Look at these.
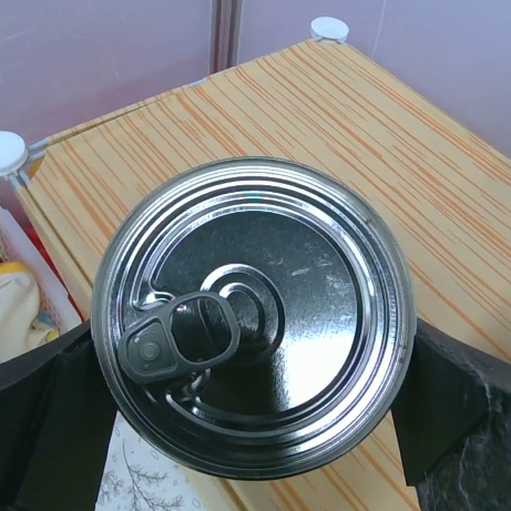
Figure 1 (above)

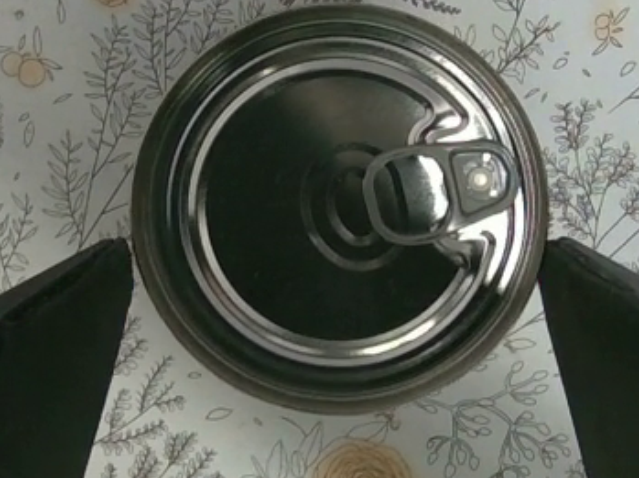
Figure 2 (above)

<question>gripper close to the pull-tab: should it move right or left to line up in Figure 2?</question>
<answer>right</answer>
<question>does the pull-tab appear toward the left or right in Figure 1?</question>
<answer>left</answer>
